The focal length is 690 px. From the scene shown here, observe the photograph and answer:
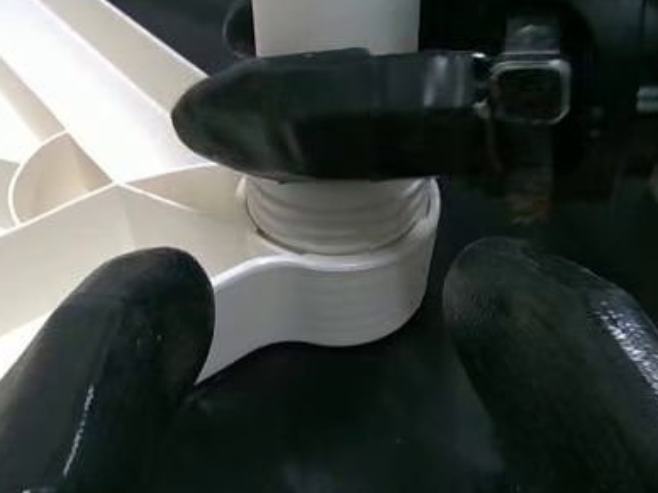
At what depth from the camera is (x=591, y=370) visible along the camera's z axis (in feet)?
0.22

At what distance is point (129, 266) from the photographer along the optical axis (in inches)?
3.58

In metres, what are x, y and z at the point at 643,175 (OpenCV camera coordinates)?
(0.044, -0.010, 0.102)

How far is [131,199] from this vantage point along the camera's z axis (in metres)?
0.12

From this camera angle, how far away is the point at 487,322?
8.8 cm

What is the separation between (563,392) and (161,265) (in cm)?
5.4

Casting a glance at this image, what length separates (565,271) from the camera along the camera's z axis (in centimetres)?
7.9

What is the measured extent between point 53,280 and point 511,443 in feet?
0.27

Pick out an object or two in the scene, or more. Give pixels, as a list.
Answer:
- ribbed collar [338, 219]

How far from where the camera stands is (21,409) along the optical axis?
0.194ft

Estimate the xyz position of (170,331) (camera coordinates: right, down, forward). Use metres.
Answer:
(-0.020, 0.011, 0.086)

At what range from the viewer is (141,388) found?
0.07m

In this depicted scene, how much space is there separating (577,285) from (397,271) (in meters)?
0.04

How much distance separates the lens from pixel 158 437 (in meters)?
0.08

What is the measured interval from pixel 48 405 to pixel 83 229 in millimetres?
67
